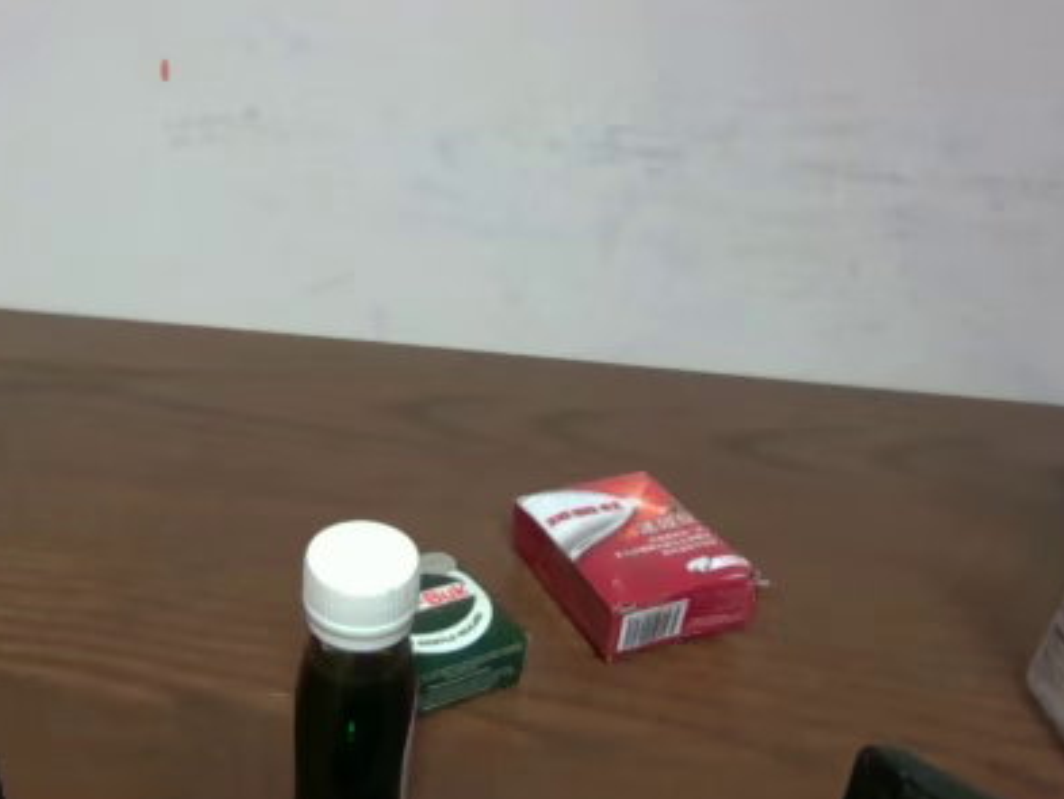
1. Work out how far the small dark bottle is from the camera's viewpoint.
roughly 8.4 inches
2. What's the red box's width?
roughly 3.0 inches
